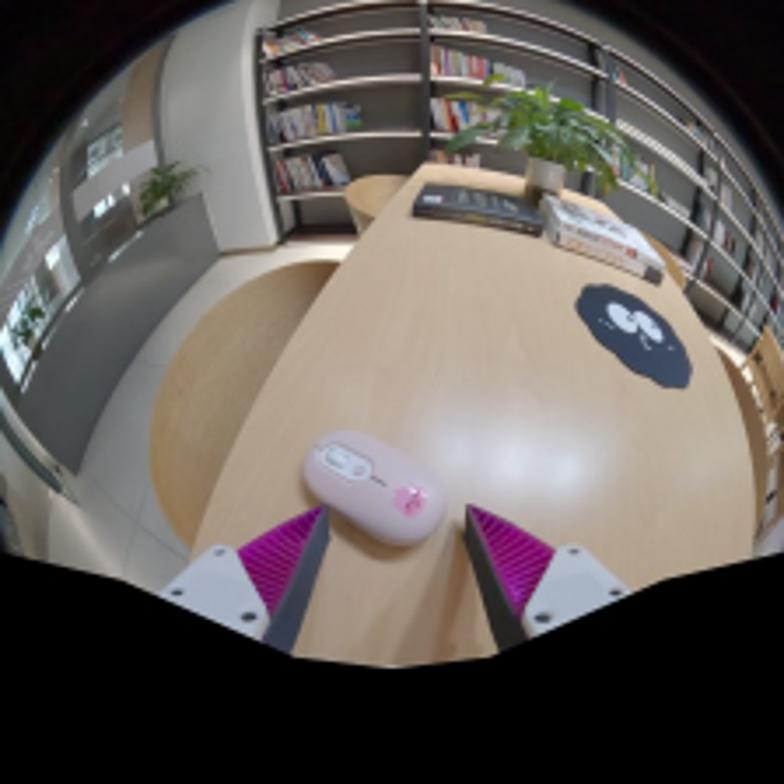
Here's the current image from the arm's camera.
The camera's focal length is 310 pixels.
width check, the small pale mouse at (397, 498) vs 3 cm: is it wider
Reply YES or NO.
Answer:
YES
How far from the camera would you say the small pale mouse at (397, 498) is? Report lengths in cm.
Answer:
~17.7 cm
